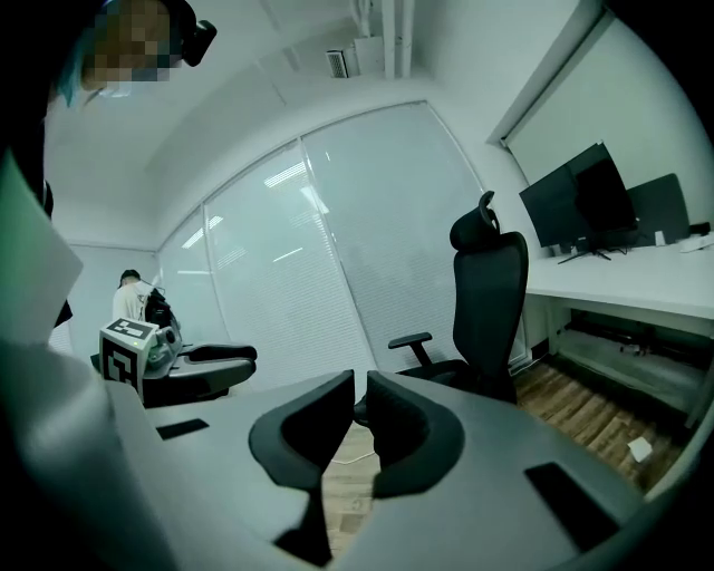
1. Please report the distance between the lens and point (230, 157).
A) 79 centimeters
B) 47 centimeters
C) 28 centimeters
D) 133 centimeters
D)
2. What's the depth of the thin slit at (360, 390) in this frame?
A) 119 centimeters
B) 570 centimeters
C) 261 centimeters
D) 1248 centimeters
A)
3. From where this photo was taken, how far away is point (435, 183)?
A) 262 centimeters
B) 171 centimeters
C) 111 centimeters
D) 403 centimeters
C)
